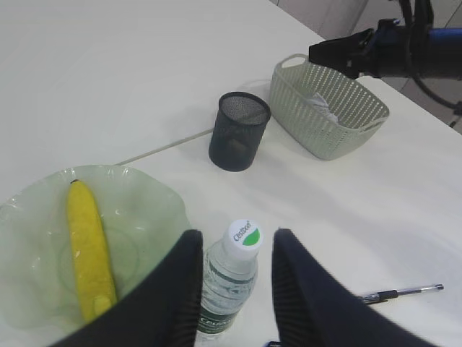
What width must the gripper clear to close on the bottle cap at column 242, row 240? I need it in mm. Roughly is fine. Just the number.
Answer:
29
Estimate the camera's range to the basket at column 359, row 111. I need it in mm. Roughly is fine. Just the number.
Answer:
704
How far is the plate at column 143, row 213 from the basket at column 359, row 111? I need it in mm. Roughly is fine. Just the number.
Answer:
470
